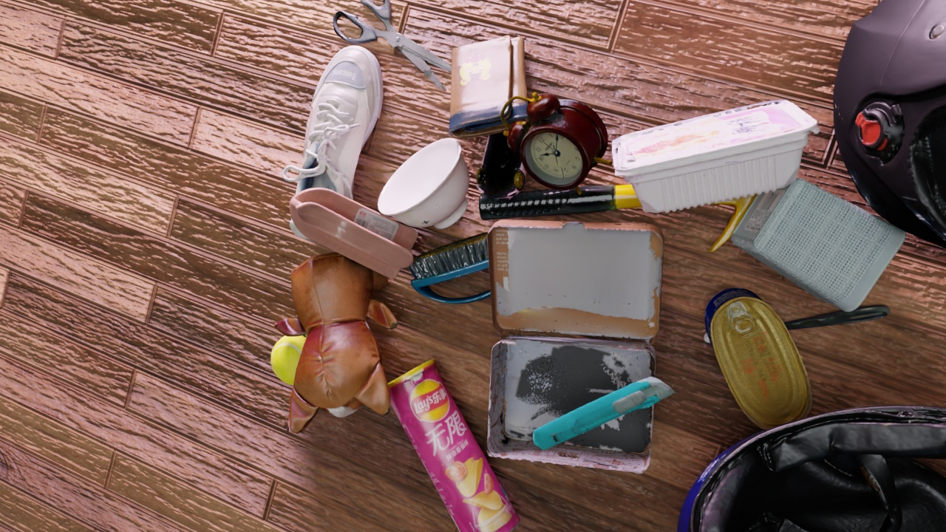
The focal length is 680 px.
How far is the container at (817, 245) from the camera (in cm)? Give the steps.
Edges: (754, 198), (879, 278)
True size parallel to the image plane: about 14.2 cm
Size in the image = sqrt((879 - 754)^2 + (278 - 198)^2) = 148 px
Depth = focal length * true size / size in the image = 680 * 14.2 / 148 = 65.2 cm
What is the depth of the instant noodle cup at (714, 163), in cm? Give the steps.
Edges: (614, 172), (819, 128)
True size parallel to the image plane: about 20.0 cm
Size in the image = sqrt((819 - 614)^2 + (172 - 128)^2) = 210 px
Depth = focal length * true size / size in the image = 680 * 20.0 / 210 = 64.8 cm
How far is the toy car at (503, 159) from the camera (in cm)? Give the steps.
Edges: (511, 105), (507, 197)
True size parallel to the image plane: about 10.4 cm
Size in the image = sqrt((511 - 507)^2 + (197 - 105)^2) = 92 px
Depth = focal length * true size / size in the image = 680 * 10.4 / 92 = 76.9 cm
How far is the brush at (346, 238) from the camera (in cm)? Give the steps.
Edges: (289, 202), (413, 260)
True size parallel to the image plane: about 15.2 cm
Size in the image = sqrt((413 - 289)^2 + (260 - 202)^2) = 137 px
Depth = focal length * true size / size in the image = 680 * 15.2 / 137 = 75.4 cm
